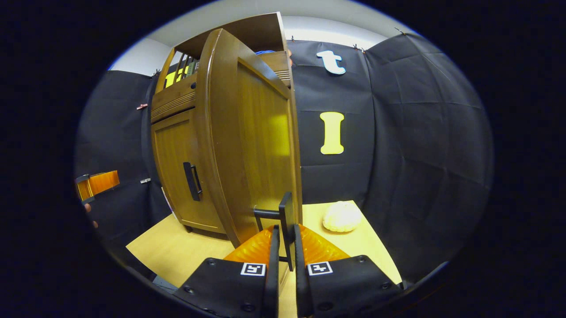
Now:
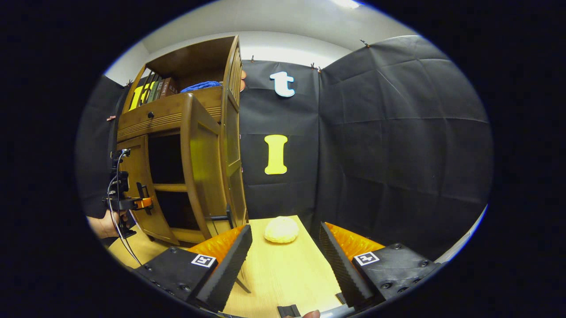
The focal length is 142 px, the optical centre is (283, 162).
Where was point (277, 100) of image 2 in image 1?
[329, 78]
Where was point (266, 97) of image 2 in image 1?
[317, 74]
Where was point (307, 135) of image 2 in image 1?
[363, 114]
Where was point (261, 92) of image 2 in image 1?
[310, 69]
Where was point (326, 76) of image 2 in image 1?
[373, 57]
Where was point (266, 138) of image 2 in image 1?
[322, 115]
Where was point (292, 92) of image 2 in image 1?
[343, 70]
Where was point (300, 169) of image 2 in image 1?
[356, 149]
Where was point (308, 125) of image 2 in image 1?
[363, 104]
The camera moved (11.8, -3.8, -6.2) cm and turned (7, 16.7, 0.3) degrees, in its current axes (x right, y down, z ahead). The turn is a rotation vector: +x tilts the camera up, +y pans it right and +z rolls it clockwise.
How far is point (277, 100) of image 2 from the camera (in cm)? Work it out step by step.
Same point in image 1: (329, 78)
Lens distortion: too large to triangulate
Depth by eye ≈ 102.8 cm
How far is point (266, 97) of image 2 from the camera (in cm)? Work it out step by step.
Same point in image 1: (317, 74)
Lens distortion: too large to triangulate
Depth by eye ≈ 99.5 cm
